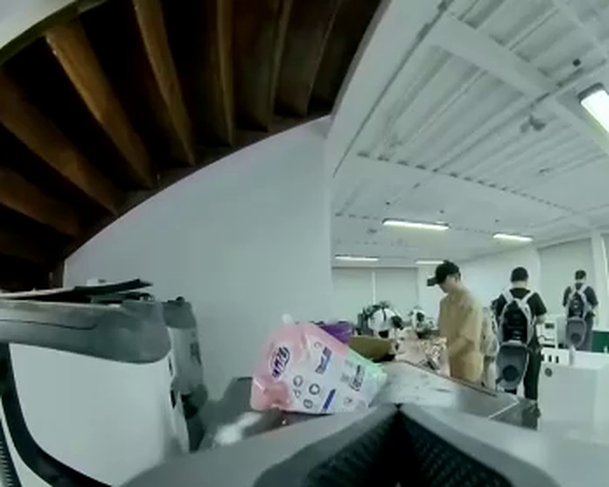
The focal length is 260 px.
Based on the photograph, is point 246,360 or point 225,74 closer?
point 225,74

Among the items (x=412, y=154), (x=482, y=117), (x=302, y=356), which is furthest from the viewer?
(x=412, y=154)

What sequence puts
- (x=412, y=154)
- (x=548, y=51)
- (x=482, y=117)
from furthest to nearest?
(x=412, y=154) → (x=482, y=117) → (x=548, y=51)

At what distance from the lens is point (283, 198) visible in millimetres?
1915

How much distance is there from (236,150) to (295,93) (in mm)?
544

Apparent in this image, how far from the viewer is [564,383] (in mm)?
1559

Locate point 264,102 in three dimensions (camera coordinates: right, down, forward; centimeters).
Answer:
(-27.7, -85.9, 159.6)

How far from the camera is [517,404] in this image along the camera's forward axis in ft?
1.091

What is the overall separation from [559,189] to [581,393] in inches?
107.86

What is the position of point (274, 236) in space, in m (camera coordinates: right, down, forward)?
(-0.203, -0.048, 1.860)

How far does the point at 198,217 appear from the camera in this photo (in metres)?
1.756

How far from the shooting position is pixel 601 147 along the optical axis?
1.340 m

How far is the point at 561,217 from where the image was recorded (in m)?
3.165

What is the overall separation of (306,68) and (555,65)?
166.1cm

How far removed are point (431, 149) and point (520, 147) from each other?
94.5 cm

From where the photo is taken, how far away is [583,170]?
6.359ft

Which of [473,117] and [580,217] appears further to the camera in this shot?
[580,217]

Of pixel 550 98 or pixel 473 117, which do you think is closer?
pixel 550 98

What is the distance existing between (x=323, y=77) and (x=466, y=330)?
2038 millimetres

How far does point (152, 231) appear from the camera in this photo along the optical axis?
1682 millimetres

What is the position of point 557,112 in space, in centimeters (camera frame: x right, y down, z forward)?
(169.5, -104.2, 123.1)

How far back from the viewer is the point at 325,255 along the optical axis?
6.377 ft

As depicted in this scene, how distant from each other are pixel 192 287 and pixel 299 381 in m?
1.369
